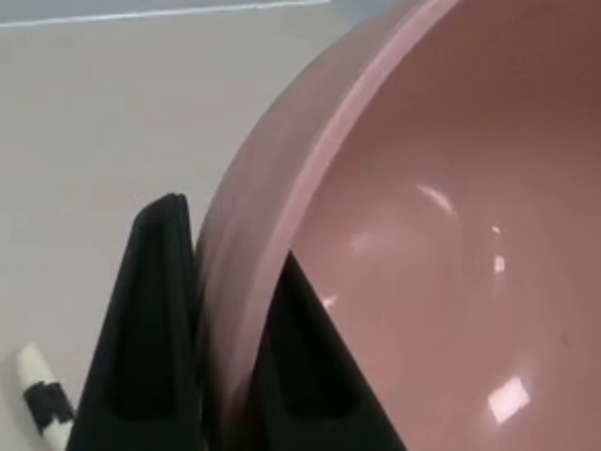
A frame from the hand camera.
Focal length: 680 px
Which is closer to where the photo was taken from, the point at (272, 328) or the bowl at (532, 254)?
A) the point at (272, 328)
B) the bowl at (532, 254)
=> A)
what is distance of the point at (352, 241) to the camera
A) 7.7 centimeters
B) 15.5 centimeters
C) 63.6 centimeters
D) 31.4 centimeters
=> B)
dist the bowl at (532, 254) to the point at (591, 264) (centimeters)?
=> 1.4 centimeters
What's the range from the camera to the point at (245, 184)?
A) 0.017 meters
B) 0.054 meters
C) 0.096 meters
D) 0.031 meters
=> C)
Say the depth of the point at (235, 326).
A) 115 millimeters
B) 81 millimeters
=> B)
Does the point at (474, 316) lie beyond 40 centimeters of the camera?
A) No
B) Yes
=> A)
